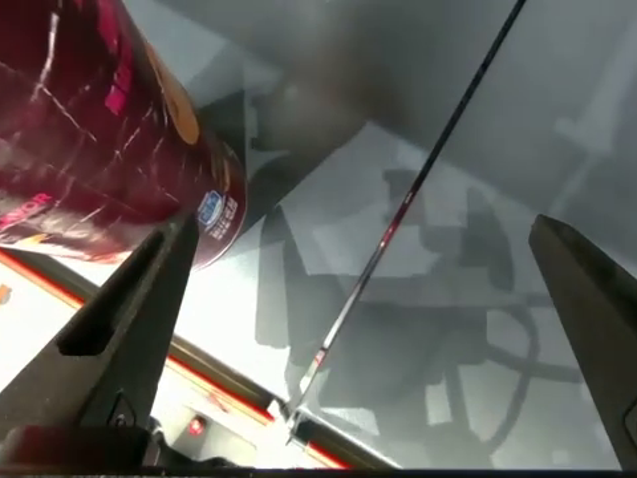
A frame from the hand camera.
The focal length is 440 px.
Give me the range from the camera to pixel (x=424, y=392). In centimetres, please. Leave out the unit. 18.0
Compute the depth of pixel (x=583, y=178) in camera coordinates. In centimetres, please. Leave out the unit. 19.9
Which one's nearer, pixel (x=219, y=372) or pixel (x=23, y=186)? pixel (x=23, y=186)
What's the distance from my viewpoint to pixel (x=21, y=120)? In centimetres, please. Leave out the unit. 7.1
